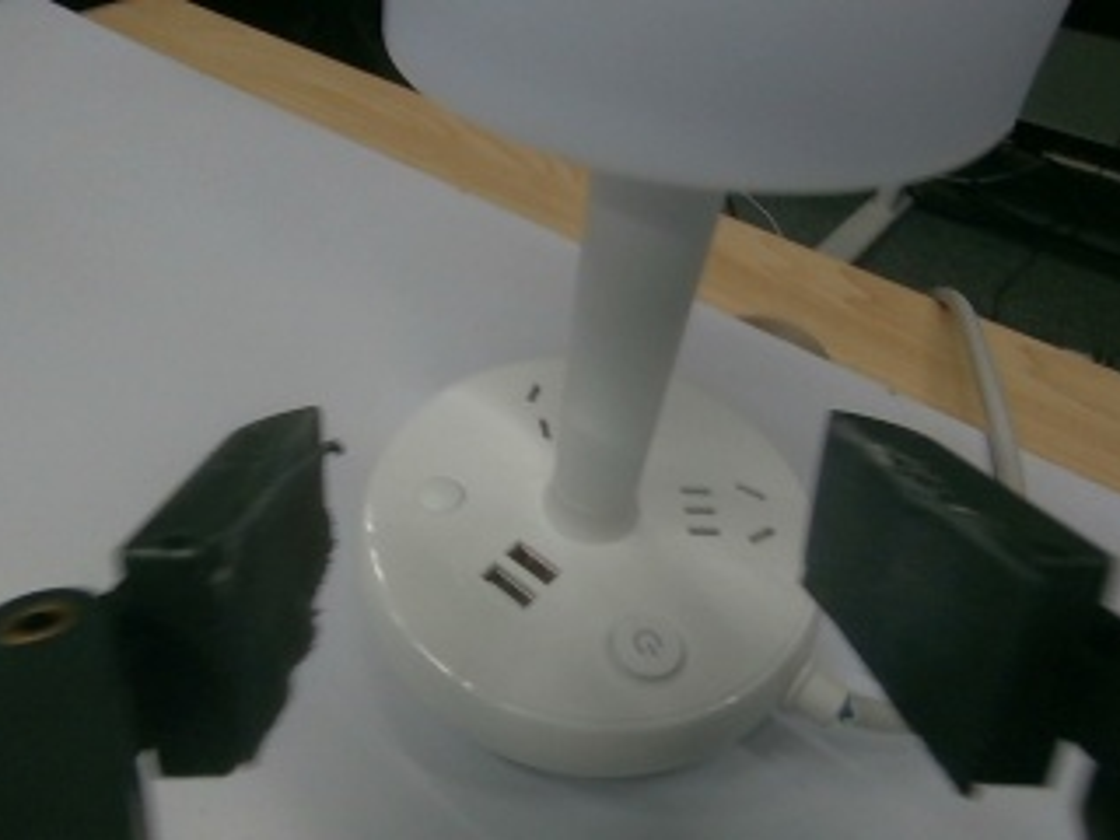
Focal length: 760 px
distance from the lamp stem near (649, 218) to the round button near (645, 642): 0.091m
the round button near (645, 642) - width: 0.016m
